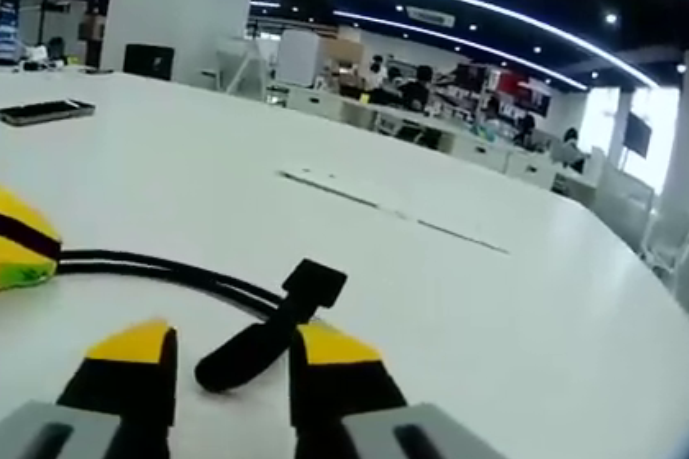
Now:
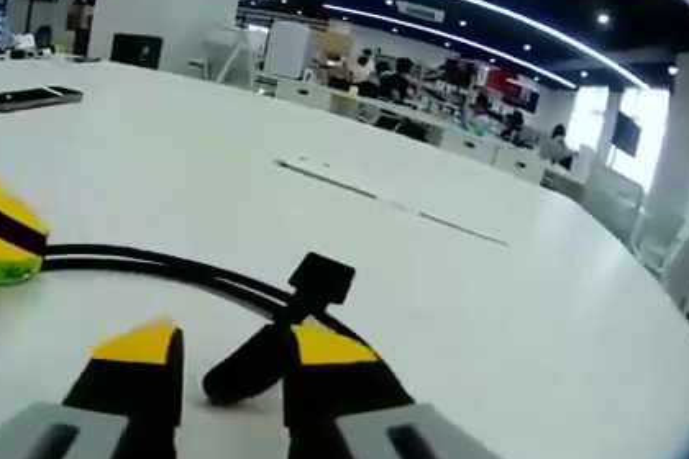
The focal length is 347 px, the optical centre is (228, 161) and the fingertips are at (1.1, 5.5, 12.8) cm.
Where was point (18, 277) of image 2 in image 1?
[35, 280]
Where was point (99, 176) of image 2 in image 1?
[110, 187]
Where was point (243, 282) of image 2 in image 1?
[240, 286]
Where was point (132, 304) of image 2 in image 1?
[137, 306]
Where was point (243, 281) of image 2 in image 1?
[240, 285]
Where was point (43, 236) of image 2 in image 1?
[57, 243]
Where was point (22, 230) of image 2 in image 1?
[39, 237]
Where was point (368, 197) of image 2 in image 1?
[370, 206]
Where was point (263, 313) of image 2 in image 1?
[257, 315]
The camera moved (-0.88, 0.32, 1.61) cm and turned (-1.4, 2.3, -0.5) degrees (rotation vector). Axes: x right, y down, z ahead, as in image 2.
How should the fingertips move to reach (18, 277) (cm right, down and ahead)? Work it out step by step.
Same point in image 1: (35, 280)
Lens distortion: too large to triangulate
Depth ≈ 13.5 cm
Right of the camera ≈ -9.9 cm
Down from the camera ≈ 5.5 cm
Offset = (right, down, depth) - fingertips = (-9.9, 5.5, 13.5) - (1.1, 5.5, 12.8) = (-11.0, 0.0, 0.7) cm
Between the fingers? no
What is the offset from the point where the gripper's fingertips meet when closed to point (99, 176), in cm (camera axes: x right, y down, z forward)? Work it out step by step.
Same point in image 1: (110, 187)
Lens distortion: small
With the camera's turn undone = (110, 187) rotated by (1.4, -2.3, 0.5) degrees = (94, 178)
Shift in x = 94 - 99 = -5 px, too small to triangulate
Depth ≈ 27.9 cm
Right of the camera ≈ -10.9 cm
Down from the camera ≈ 1.3 cm
Offset = (right, down, depth) - fingertips = (-10.9, 1.3, 27.9) - (1.1, 5.5, 12.8) = (-12.0, -4.2, 15.1) cm
Between the fingers? no
